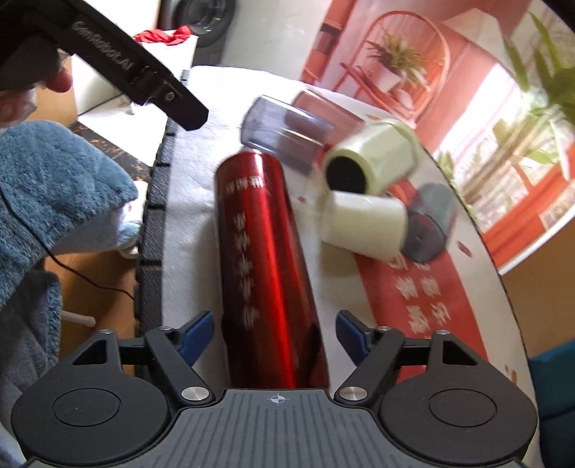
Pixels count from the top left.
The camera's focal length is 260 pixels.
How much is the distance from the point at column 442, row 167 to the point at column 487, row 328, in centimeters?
54.5

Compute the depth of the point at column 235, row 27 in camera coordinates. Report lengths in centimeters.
142.2

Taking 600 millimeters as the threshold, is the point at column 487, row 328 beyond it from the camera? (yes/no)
No.

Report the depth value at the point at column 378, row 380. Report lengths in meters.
0.062

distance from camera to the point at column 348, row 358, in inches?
8.0

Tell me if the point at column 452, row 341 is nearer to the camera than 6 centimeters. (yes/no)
No.

